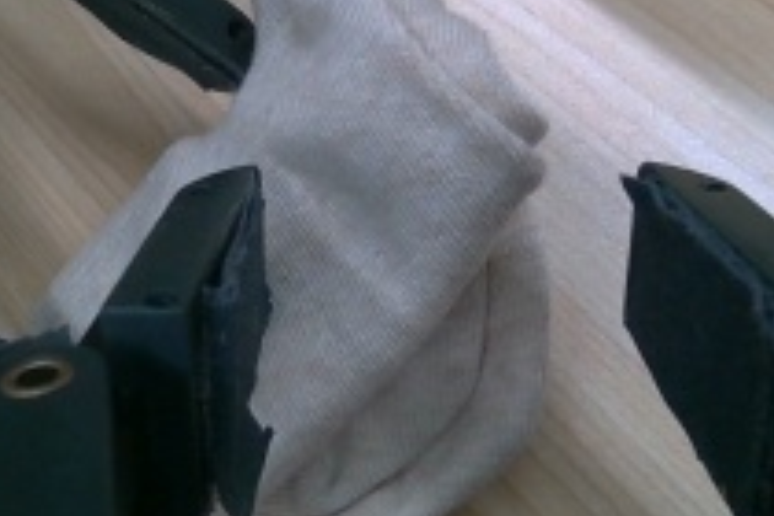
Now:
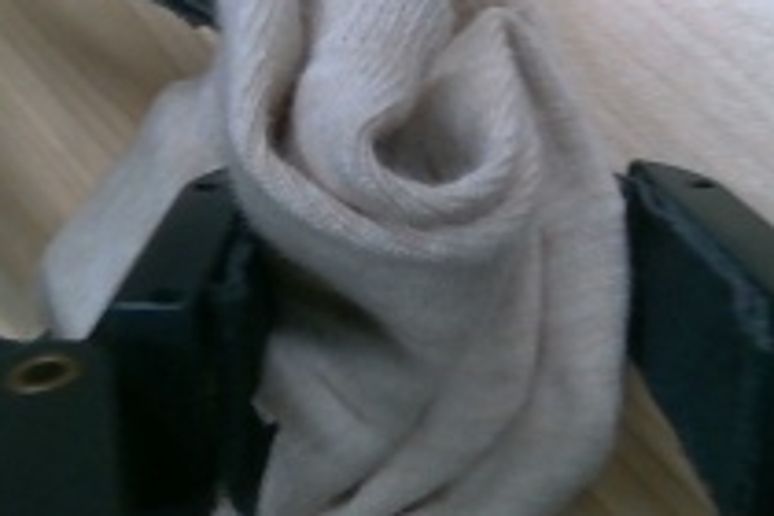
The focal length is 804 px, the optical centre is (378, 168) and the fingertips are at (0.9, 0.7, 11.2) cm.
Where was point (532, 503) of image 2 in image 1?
[477, 472]
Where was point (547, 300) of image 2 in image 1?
[490, 309]
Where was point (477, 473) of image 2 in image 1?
[430, 454]
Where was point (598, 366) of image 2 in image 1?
[530, 356]
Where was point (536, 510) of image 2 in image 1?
[476, 479]
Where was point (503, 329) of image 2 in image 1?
[457, 334]
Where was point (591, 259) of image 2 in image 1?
[525, 275]
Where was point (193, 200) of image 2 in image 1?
[193, 206]
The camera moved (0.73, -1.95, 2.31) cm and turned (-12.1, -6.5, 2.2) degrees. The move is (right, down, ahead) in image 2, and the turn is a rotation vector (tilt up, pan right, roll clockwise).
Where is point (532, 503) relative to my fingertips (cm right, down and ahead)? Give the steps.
Same point in image 1: (477, 472)
Lens distortion: small
Corrected for the turn = (477, 472) rotated by (12.1, 6.5, -2.2) degrees = (572, 288)
Parallax in y = 288 - 503 = -215 px
Pixels from centre = 288 - 168 = 120 px
Depth = (focal length * move down - pixels from centre * move ahead) / parallax = (804 * (-1.95) - 120 * 2.31) / (-215) = (-1567.8 - 277.2) / (-215) = -1845 / (-215) = 8.6 cm
Right of the camera = (x - centre x) * depth / focal length = (532 - 378) * 8.6 / 804 = 1.6 cm
Down from the camera = (y - centre y) * depth / focal length = (503 - 168) * 8.6 / 804 = 3.6 cm
Offset = (right, down, depth) - fingertips = (1.6, 3.6, 8.6) - (0.9, 0.7, 11.2) = (0.7, 2.9, -2.6) cm
Between the fingers? no
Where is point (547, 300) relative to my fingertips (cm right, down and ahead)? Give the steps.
Same point in image 1: (490, 309)
Lens distortion: small
Corrected for the turn = (490, 309) rotated by (12.1, 6.5, -2.2) degrees = (585, 133)
Parallax in y = 133 - 300 = -167 px
Pixels from centre = 133 - 168 = -35 px
Depth = (focal length * move down - pixels from centre * move ahead) / parallax = (804 * (-1.95) - (-35) * 2.31) / (-167) = (-1567.8 - (-80.85)) / (-167) = -1486.95 / (-167) = 8.9 cm
Right of the camera = (x - centre x) * depth / focal length = (547 - 378) * 8.9 / 804 = 1.9 cm
Down from the camera = (y - centre y) * depth / focal length = (300 - 168) * 8.9 / 804 = 1.5 cm
Offset = (right, down, depth) - fingertips = (1.9, 1.5, 8.9) - (0.9, 0.7, 11.2) = (1.0, 0.8, -2.3) cm
Between the fingers? yes
